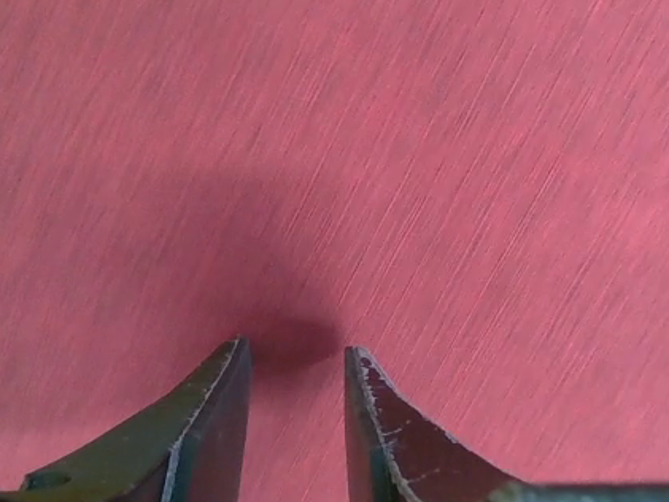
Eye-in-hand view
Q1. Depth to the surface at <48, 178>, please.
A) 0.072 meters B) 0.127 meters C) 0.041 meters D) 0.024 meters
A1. B)

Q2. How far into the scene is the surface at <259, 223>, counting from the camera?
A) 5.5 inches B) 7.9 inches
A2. A)

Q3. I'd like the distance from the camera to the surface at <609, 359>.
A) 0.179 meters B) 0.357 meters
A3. A)

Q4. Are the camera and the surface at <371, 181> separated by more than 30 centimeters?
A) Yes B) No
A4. B)

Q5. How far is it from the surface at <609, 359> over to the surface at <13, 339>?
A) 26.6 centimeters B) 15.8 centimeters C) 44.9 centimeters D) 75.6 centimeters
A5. B)

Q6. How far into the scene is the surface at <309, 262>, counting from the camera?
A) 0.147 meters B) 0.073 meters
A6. A)

